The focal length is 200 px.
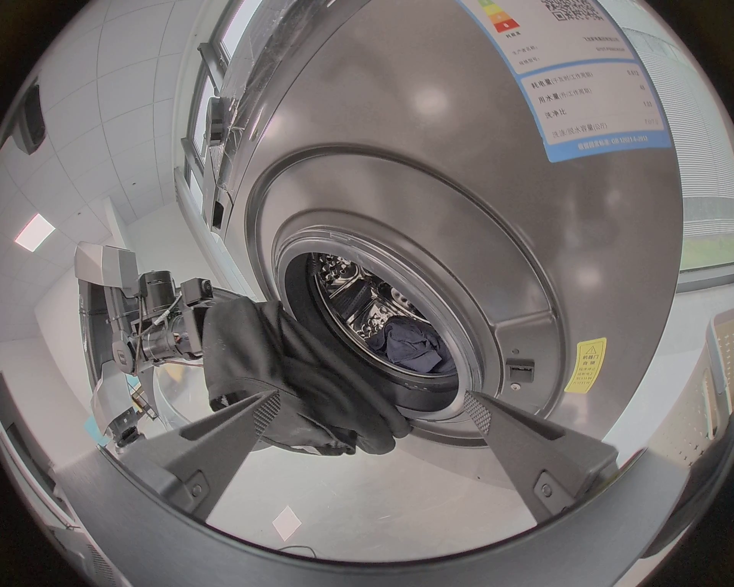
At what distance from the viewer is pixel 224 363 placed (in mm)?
158

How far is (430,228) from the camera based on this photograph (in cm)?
11.1

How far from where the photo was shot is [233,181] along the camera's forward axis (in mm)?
197

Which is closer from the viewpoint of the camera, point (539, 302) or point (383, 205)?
point (539, 302)

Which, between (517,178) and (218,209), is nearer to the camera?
(517,178)

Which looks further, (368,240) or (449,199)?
(368,240)

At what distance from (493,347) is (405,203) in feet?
0.392

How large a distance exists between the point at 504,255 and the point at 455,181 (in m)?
0.045

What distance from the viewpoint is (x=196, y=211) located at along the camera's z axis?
98.28 inches

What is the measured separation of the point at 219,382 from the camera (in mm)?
151

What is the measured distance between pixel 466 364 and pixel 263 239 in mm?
285

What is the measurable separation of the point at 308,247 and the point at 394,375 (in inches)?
11.72

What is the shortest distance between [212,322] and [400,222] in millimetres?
204

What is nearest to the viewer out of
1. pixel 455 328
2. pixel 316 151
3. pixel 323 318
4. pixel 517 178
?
pixel 517 178

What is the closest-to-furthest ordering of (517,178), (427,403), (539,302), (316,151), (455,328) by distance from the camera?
(517,178) < (539,302) < (316,151) < (455,328) < (427,403)

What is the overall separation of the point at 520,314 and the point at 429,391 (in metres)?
0.248

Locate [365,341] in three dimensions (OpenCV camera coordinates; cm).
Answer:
(-0.5, 11.5, 46.5)

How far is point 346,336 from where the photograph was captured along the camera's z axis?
426 millimetres

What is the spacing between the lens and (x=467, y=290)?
0.122 m

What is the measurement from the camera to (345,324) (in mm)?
439

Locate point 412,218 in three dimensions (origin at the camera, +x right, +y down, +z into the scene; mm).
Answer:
(27, -45, 114)

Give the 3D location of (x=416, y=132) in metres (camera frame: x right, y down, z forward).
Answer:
(0.023, -0.077, 0.078)

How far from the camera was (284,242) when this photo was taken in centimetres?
21.6
